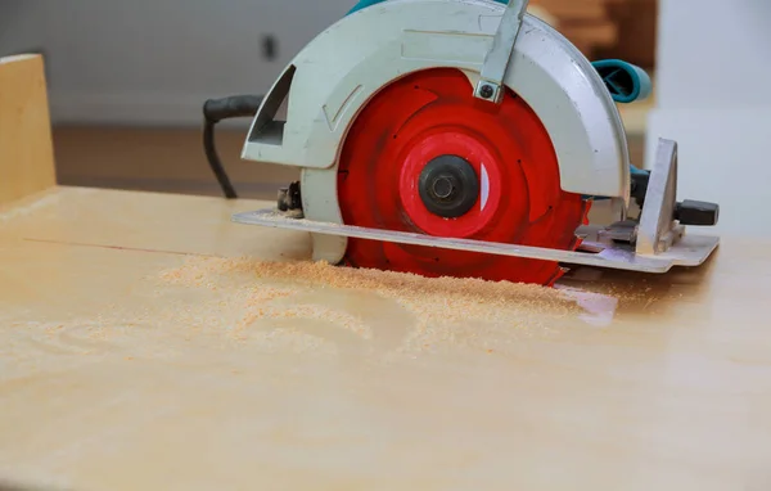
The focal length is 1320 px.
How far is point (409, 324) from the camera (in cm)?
88.4
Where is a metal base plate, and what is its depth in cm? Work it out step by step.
Location: (599, 260)
Edge pixels: (233, 217), (703, 260)
Apparent size = sqrt((703 - 233)**2 + (260 - 217)**2) = 472 px
True size ~ 33.0 cm
Distance from the camera = focal length * true size / apparent size = 1320 * 33.0 / 472 = 92.3 cm
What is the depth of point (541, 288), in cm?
94.9
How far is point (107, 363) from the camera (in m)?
0.820
